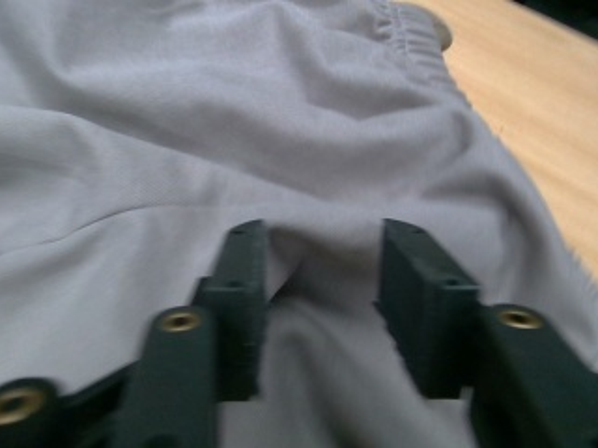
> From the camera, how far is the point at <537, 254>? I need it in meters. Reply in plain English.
The point at <537, 254> lies at roughly 0.185 metres from the camera.
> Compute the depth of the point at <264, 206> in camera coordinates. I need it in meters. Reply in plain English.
The image puts the point at <264, 206> at a depth of 0.175 metres.
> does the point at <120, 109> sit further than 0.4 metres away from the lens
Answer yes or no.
no
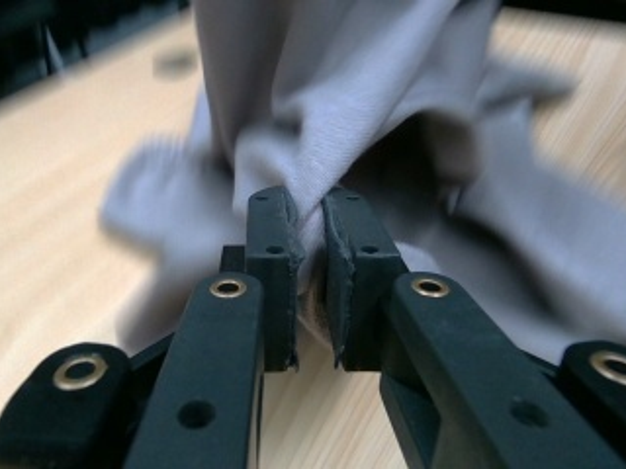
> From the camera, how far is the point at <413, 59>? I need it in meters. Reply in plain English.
The point at <413, 59> lies at roughly 0.125 metres from the camera.
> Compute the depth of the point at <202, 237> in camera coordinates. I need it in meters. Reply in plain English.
The image puts the point at <202, 237> at a depth of 0.247 metres.
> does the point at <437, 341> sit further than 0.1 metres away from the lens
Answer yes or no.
no
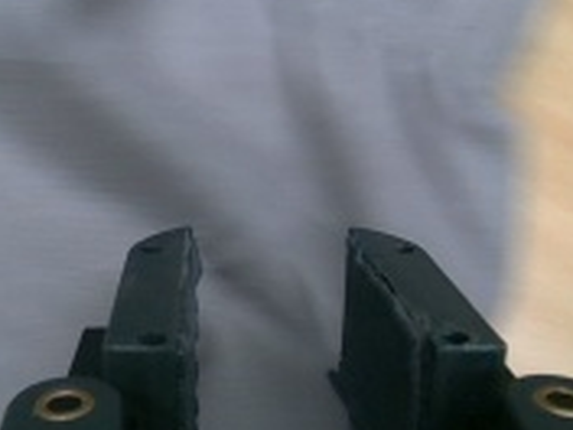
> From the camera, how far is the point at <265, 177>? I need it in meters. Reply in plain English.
The point at <265, 177> lies at roughly 0.128 metres from the camera.
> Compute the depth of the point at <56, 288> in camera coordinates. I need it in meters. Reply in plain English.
The image puts the point at <56, 288> at a depth of 0.106 metres.
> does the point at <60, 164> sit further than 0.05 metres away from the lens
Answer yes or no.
yes
